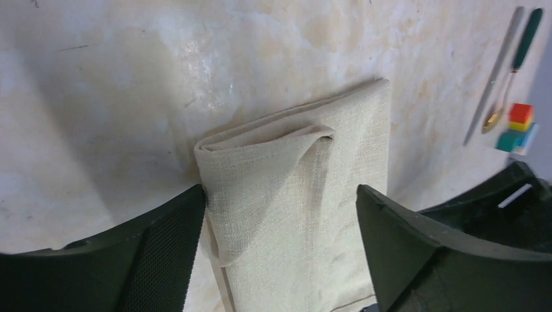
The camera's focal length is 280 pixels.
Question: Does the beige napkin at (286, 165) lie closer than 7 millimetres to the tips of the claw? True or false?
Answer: false

